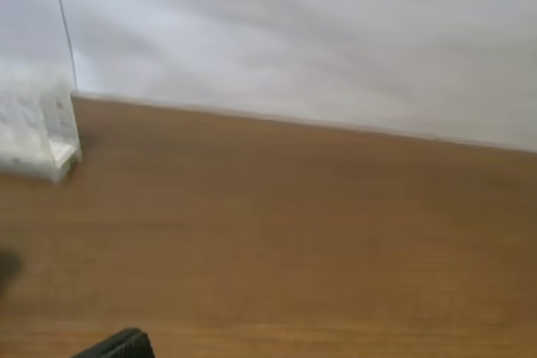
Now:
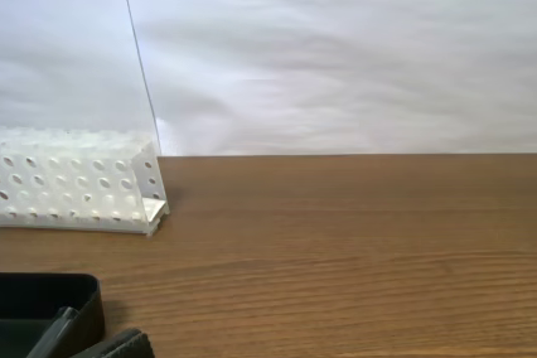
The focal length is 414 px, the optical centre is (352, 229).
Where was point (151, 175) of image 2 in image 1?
[63, 117]
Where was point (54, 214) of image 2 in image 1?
out of view
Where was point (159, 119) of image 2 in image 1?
[77, 51]
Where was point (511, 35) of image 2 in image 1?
[458, 26]
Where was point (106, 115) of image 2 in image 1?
[9, 37]
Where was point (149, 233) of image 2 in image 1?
[56, 181]
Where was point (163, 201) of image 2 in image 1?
[75, 146]
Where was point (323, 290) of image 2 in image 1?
[245, 259]
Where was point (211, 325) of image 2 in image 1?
[119, 286]
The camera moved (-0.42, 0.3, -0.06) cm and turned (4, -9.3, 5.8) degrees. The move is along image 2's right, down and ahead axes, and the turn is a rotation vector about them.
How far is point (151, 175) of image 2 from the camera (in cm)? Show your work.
Match in image 1: (63, 117)
Lens distortion: small
Without the rotation = (63, 117) rotated by (-4, 9.3, -5.8) degrees = (149, 180)
Disparity in y = 180 − 175 = 5 px, too small to triangulate
Depth ≈ 43.3 cm
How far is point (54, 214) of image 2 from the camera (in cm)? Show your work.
Match in image 1: out of view, so can't triangulate
Depth ≈ 44.1 cm
